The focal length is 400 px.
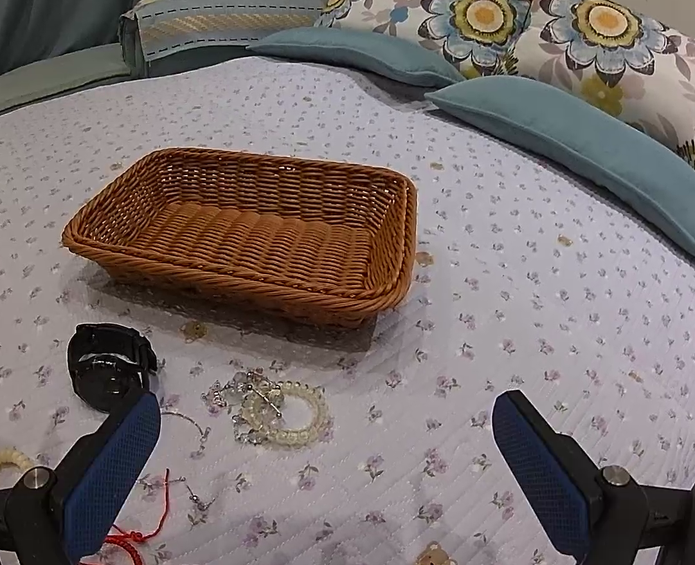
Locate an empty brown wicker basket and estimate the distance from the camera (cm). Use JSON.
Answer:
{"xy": [260, 236], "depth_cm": 36.1}

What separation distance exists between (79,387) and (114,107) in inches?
28.44

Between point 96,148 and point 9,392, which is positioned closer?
point 9,392

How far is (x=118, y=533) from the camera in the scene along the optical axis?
0.516 feet

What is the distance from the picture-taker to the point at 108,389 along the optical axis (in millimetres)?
208

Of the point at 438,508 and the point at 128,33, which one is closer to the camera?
the point at 438,508

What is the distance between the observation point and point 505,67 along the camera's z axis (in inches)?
31.67

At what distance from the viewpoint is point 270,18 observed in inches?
42.84

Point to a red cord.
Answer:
[125,558]

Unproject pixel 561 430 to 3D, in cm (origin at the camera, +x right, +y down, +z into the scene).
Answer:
(15.5, 10.6, 24.1)

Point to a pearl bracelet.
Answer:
[273,419]

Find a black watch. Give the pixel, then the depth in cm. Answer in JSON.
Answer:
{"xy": [109, 365], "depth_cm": 20.5}

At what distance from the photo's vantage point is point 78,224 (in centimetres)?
27.7

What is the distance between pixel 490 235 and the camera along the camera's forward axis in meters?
0.461

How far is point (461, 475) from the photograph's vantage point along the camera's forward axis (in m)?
0.214

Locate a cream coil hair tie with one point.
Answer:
[0, 464]

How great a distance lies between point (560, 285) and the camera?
40.6 centimetres

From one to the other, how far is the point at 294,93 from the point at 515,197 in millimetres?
511

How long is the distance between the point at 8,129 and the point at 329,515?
945mm

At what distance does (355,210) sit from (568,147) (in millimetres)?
437

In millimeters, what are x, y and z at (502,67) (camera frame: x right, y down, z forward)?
(384, -520, 810)

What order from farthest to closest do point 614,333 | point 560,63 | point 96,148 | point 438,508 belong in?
point 560,63 > point 96,148 > point 614,333 > point 438,508
